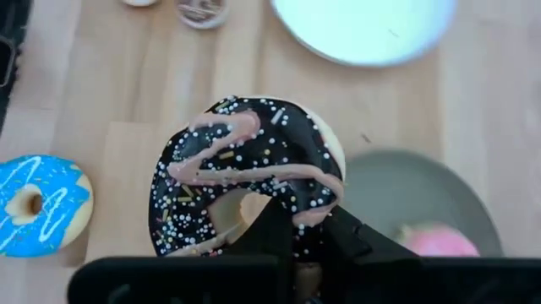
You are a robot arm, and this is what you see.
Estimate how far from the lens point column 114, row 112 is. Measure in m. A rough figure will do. Approximately 0.25 m.
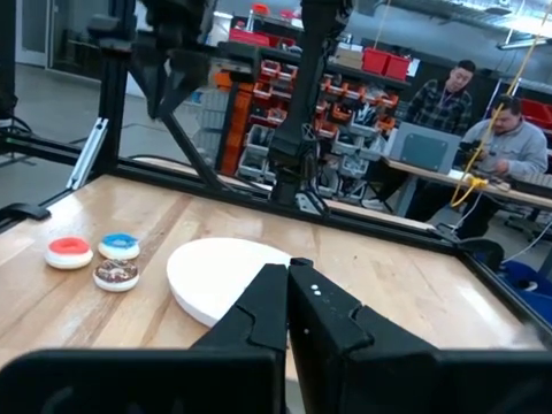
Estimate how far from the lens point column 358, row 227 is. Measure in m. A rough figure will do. Approximately 0.74 m.
